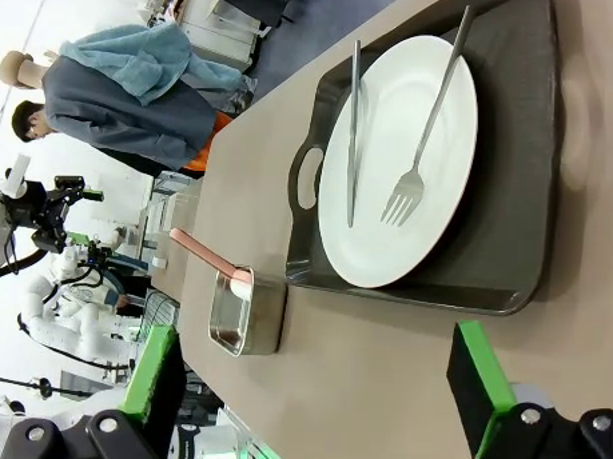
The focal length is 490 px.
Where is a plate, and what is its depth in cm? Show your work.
Location: (399, 164)
Edges: (359, 286), (437, 37)
Span in the image = √((437 - 359)² + (286 - 37)²) = 261 px
Physical span ≈ 25.4 cm
Depth = focal length · physical span / span in the image = 490 · 25.4 / 261 = 47.7 cm
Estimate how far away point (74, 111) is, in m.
1.823
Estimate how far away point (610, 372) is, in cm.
24.6
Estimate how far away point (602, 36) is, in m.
0.299
